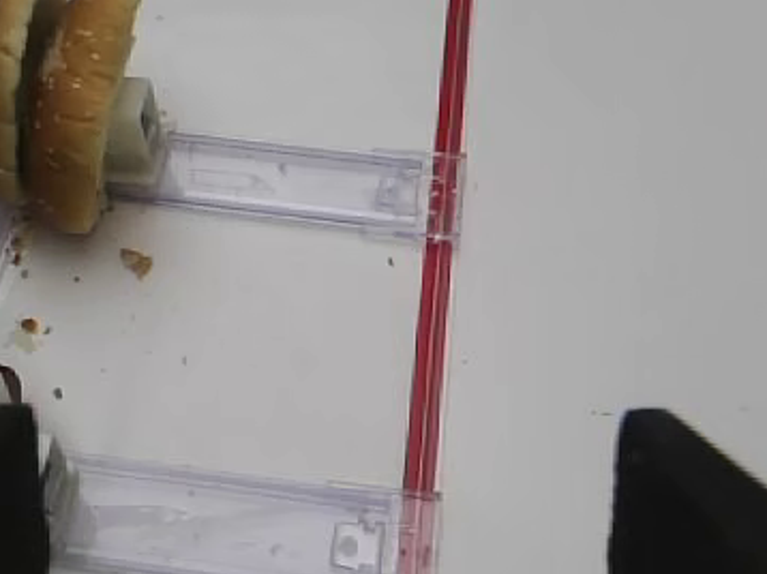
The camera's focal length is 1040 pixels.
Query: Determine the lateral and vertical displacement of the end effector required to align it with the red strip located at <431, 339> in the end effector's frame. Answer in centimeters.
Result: 3.7 centimeters right / 10.7 centimeters down
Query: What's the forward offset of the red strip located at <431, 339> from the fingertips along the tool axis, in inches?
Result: About 8.8 inches
